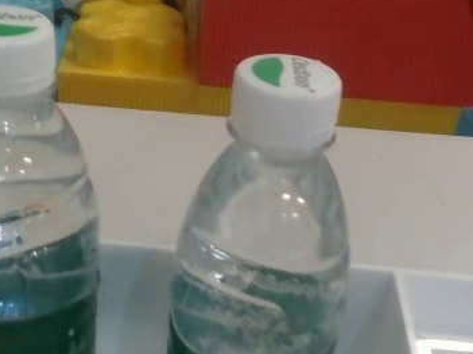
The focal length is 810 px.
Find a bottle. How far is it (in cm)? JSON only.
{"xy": [259, 288], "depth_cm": 25.4}
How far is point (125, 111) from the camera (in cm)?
61.0
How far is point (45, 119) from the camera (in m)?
0.254
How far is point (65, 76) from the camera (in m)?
0.871
